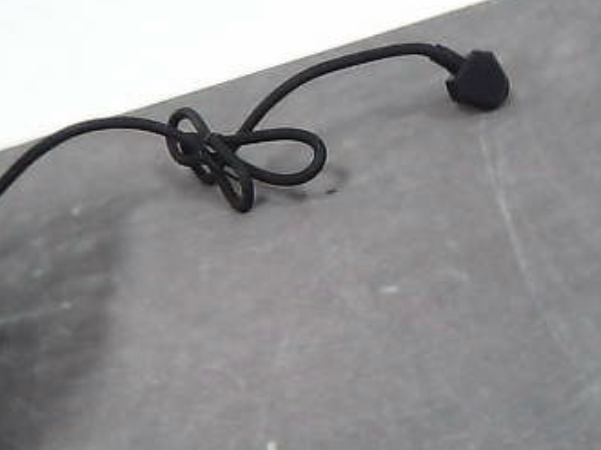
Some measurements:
Does the plug have a width above 8 cm? (Y/N) N.
Does the plug need to be pushed right or left to be horizontally centred in the photo? left
